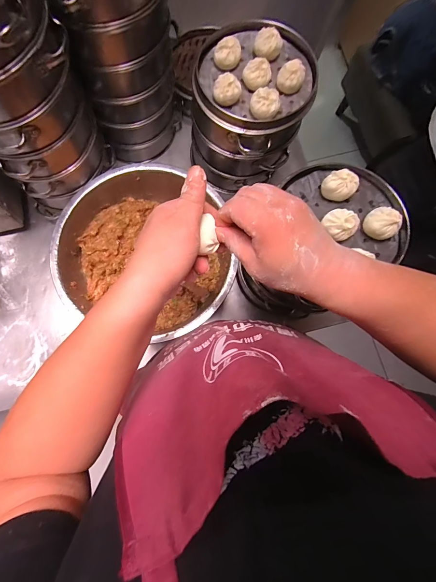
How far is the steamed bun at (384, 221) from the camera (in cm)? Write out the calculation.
Edges: (362, 223), (402, 223)
True size: about 5.5 cm
Apparent size = 402 - 362 = 40 px
Focal length: about 290 px
Depth = focal length * true size / apparent size = 290 * 5.5 / 40 = 39.9 cm
